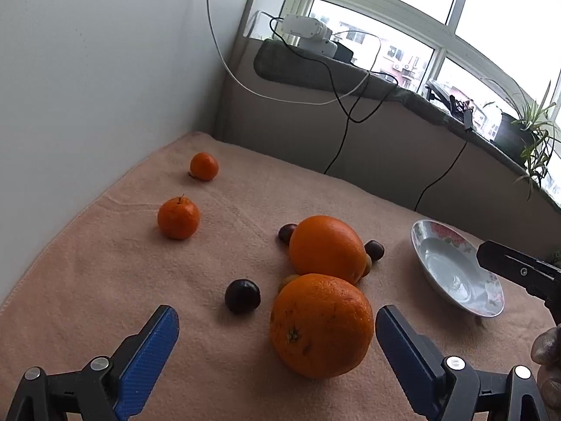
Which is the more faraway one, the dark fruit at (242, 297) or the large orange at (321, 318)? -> the dark fruit
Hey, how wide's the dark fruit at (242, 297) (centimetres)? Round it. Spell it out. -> three centimetres
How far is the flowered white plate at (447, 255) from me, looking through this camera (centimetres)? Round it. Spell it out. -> thirty-five centimetres
